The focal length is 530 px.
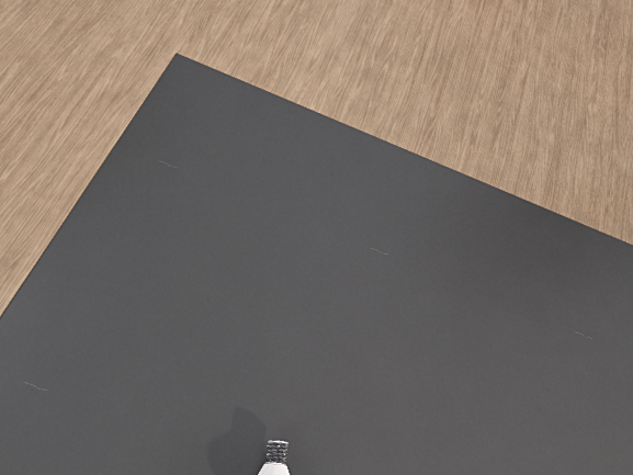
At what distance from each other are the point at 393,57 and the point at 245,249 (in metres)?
1.537

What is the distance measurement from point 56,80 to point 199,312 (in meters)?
1.374

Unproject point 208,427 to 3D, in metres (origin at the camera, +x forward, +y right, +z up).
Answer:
(0.355, -0.071, -0.126)

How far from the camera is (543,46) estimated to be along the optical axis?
1.954 meters

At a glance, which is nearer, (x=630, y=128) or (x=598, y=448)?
(x=598, y=448)

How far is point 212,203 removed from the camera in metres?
0.420

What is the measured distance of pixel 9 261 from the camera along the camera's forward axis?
1273mm

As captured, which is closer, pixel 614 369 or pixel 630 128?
pixel 614 369

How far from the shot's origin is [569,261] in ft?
1.526

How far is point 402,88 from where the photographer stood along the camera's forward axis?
1.733m

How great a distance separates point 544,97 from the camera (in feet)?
6.064

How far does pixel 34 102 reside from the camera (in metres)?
1.452

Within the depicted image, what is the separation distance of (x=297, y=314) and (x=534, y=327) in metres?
0.196

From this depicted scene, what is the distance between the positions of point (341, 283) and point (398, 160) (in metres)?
0.131

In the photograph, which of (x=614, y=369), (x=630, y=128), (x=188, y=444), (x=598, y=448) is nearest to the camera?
(x=188, y=444)

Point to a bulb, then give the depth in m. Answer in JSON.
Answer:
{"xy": [274, 470], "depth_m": 0.332}

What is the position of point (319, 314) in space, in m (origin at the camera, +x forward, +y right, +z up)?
(0.401, 0.003, -0.058)

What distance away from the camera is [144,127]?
43.5cm
